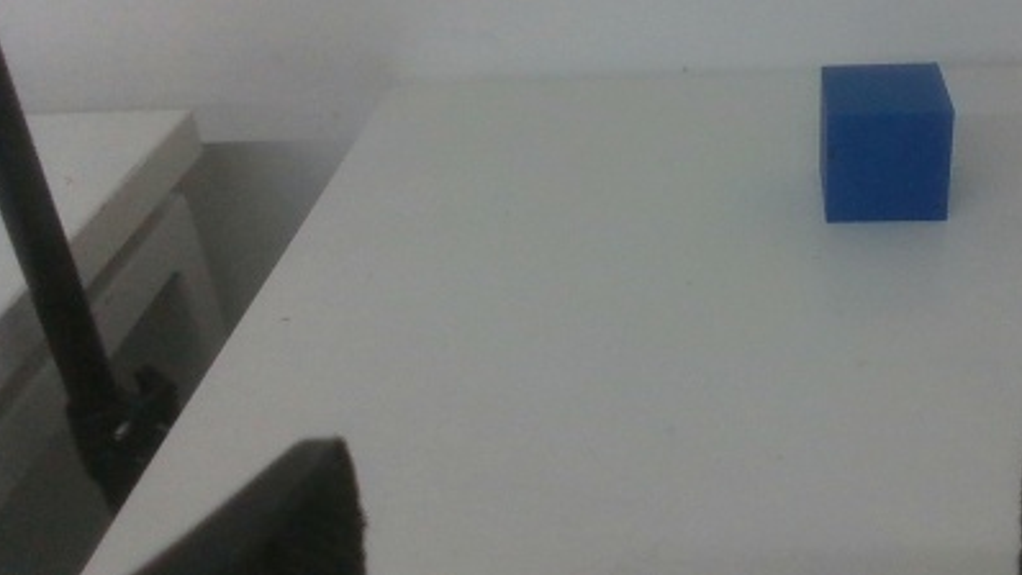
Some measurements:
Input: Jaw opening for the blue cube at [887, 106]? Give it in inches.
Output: around 2.0in
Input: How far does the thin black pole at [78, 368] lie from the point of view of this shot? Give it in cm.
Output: around 45.8cm
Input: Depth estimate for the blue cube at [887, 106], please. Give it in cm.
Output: around 45.5cm
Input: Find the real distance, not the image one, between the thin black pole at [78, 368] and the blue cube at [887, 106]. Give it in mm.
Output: around 333mm
